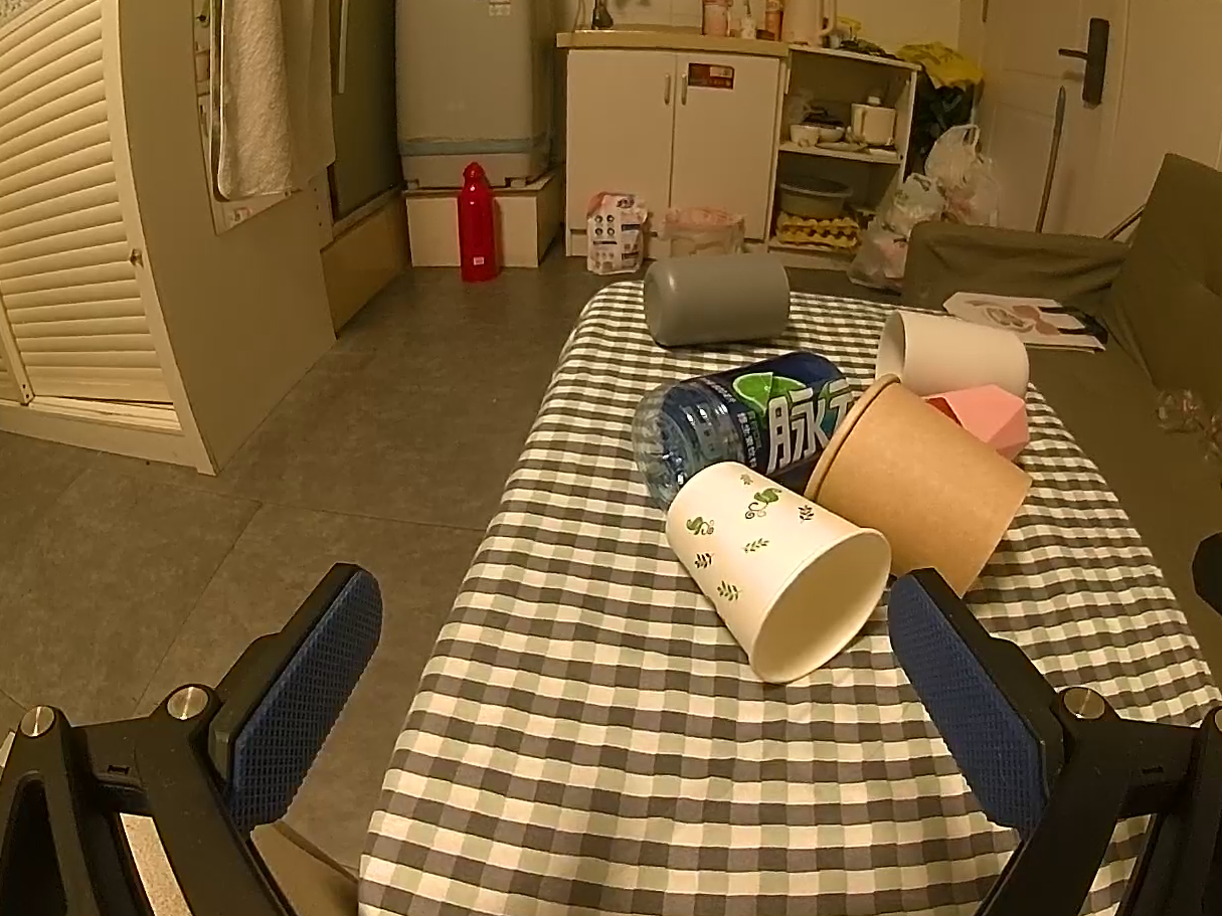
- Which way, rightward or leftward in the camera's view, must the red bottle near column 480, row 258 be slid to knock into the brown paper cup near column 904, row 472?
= rightward
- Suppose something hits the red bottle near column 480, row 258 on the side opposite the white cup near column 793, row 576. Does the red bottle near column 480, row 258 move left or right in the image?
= right
